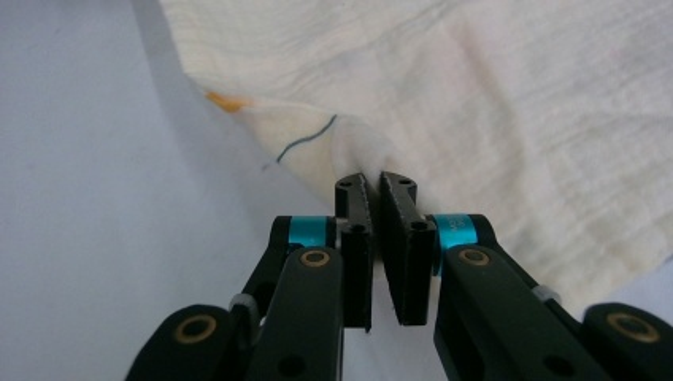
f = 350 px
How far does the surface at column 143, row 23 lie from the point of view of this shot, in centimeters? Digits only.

19.4

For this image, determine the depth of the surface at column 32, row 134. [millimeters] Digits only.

179

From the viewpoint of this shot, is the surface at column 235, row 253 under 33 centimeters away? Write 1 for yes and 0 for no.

1

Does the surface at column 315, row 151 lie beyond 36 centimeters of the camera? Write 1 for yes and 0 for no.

0

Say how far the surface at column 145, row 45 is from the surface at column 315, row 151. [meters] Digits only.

0.118

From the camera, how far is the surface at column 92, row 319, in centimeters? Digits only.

14.8

